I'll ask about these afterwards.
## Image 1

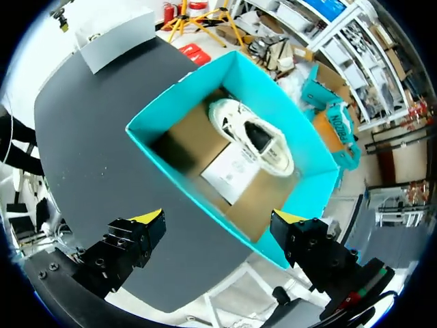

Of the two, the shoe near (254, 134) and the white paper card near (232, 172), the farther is the white paper card.
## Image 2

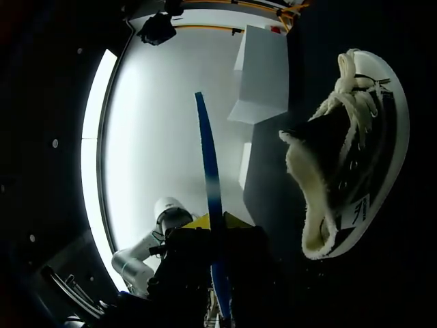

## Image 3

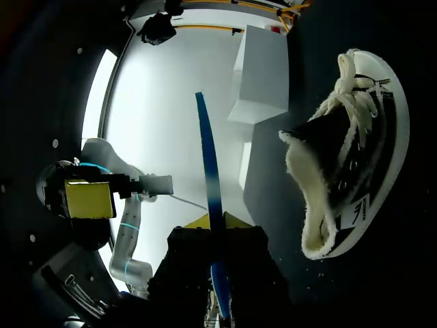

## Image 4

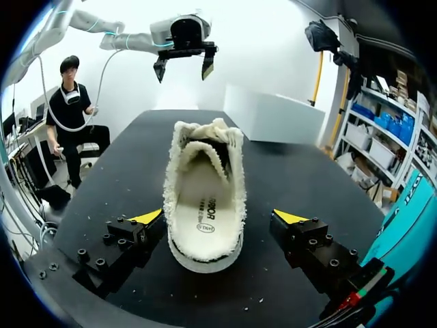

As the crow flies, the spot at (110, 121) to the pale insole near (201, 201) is 1798 mm.
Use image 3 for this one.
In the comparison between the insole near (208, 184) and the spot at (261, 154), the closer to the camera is the insole near (208, 184).
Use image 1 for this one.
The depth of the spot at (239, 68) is 291 mm.
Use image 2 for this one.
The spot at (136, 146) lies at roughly 1450 mm from the camera.
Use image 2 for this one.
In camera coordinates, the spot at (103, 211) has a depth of 1384 mm.
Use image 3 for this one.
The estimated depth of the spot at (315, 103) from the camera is 221 mm.
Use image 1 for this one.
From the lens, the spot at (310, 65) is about 1205 mm away.
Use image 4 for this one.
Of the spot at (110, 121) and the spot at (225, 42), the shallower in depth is the spot at (225, 42).
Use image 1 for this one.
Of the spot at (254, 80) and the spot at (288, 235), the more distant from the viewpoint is the spot at (254, 80).
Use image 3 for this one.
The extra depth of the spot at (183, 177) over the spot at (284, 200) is 1225 mm.
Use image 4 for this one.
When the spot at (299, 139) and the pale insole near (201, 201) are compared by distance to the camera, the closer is the pale insole near (201, 201).
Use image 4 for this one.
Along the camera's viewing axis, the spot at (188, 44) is 242 mm out.
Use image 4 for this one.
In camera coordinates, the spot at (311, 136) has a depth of 437 mm.
